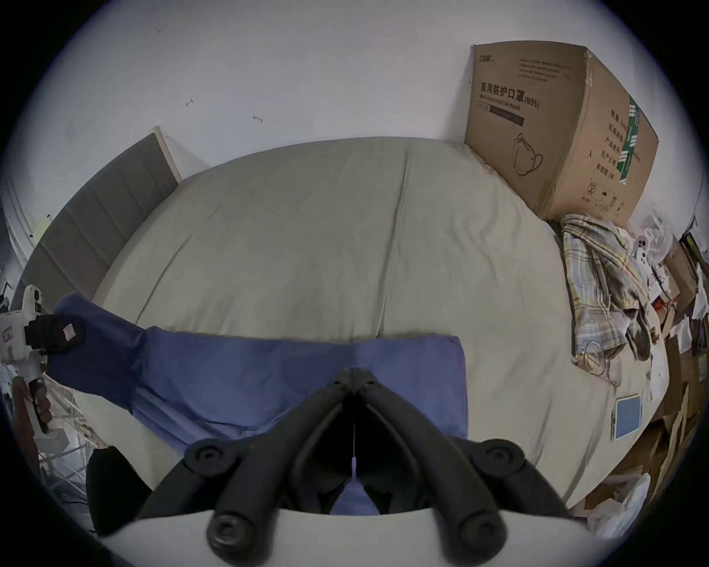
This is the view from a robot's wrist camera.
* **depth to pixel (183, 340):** 24.9 centimeters
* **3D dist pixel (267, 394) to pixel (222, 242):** 33.6 centimeters
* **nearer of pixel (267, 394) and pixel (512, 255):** pixel (267, 394)
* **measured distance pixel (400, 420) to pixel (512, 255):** 38.0 centimeters
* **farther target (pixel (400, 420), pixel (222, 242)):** pixel (222, 242)
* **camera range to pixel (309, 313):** 27.2 centimeters
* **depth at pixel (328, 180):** 50.0 centimeters
